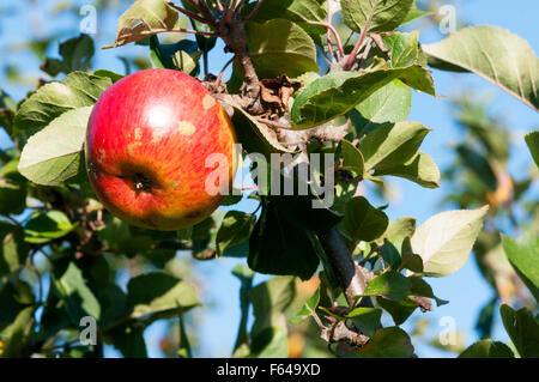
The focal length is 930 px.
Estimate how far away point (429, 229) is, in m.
0.522
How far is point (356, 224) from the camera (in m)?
0.486
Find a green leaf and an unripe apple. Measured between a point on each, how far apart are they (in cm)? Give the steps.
Green leaf: at (339, 95), depth ≈ 41.6 cm
Unripe apple: at (158, 150), depth ≈ 43.0 cm
Gap across the image ≈ 8.6 cm
Depth gap = 43.0 - 41.6 = 1.4 cm
Distance = sqrt(gap across the image^2 + depth gap^2) = sqrt(8.6^2 + 1.4^2) = 8.7 cm
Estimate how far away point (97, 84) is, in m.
0.478
